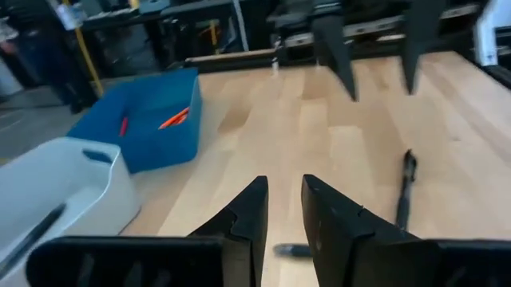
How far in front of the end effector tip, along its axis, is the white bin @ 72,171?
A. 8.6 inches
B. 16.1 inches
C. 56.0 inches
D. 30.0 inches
A. 8.6 inches
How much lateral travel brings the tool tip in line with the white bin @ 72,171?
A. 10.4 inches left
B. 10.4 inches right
A. 10.4 inches left
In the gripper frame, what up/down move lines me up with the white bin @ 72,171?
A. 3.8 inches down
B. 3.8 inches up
A. 3.8 inches down
